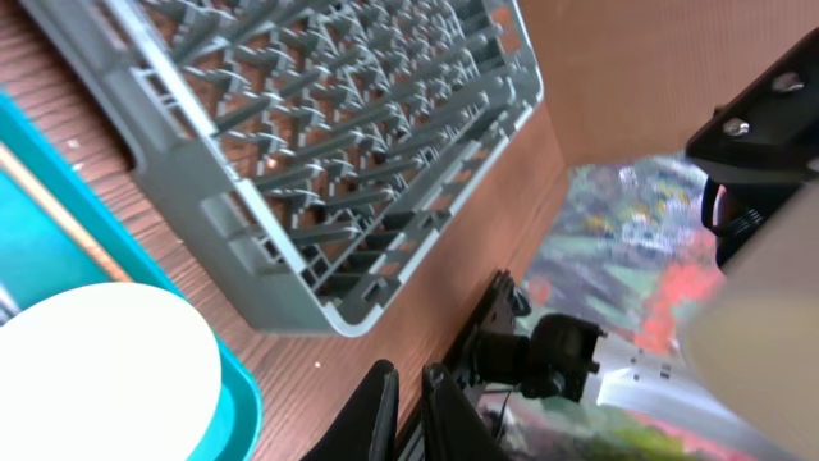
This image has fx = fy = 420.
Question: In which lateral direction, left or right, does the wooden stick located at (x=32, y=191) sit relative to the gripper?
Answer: Easy: left.

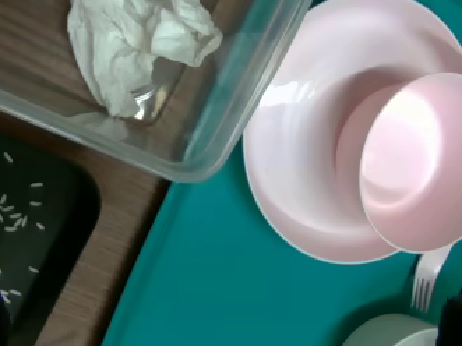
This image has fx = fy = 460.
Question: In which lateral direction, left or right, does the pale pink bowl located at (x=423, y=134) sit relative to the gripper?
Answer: Easy: right.

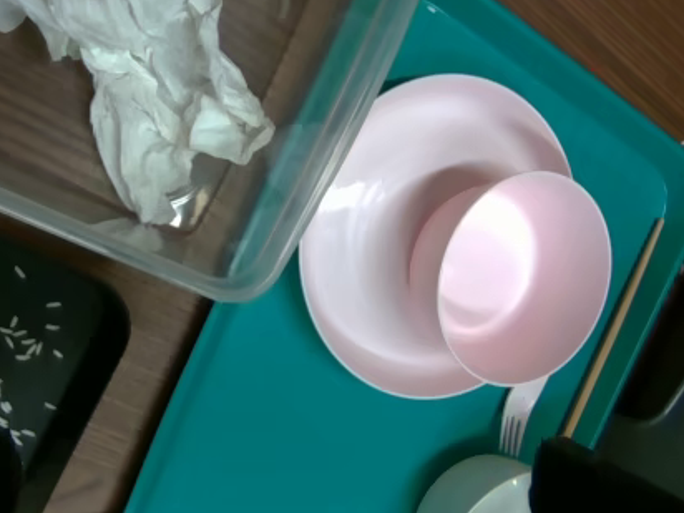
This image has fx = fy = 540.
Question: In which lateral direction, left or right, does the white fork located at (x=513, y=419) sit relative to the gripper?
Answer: Easy: right.

